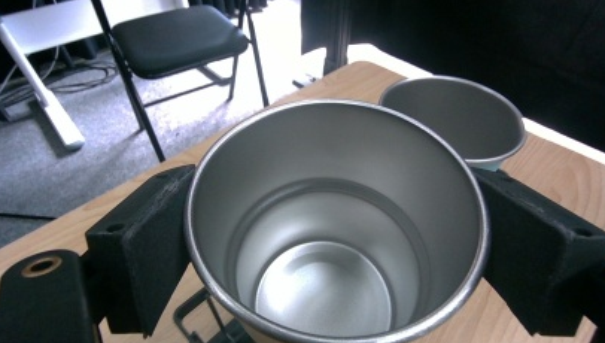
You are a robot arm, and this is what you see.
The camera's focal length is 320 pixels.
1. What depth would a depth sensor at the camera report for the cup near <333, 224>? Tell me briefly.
It's roughly 0.136 meters from the lens.
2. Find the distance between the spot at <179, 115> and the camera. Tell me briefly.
Depth: 1.417 meters.
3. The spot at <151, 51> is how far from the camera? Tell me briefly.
It's about 0.937 meters away.
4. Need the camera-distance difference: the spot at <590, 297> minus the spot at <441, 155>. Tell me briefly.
Looks like -0.028 meters.
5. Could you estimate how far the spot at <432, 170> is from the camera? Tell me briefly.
The camera is 0.096 meters from the spot at <432, 170>.
